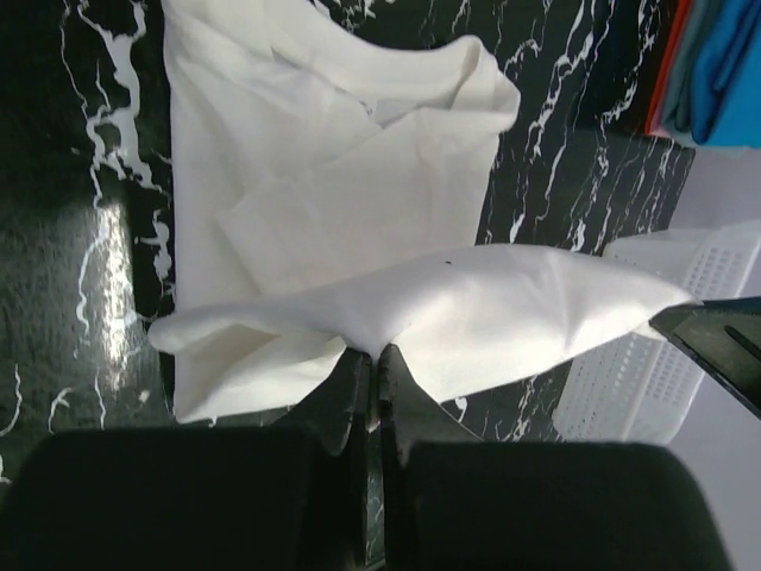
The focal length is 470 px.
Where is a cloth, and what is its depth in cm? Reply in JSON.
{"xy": [479, 318], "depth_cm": 19.1}
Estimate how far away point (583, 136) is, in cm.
43.4
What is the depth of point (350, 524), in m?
0.064
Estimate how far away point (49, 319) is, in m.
0.209
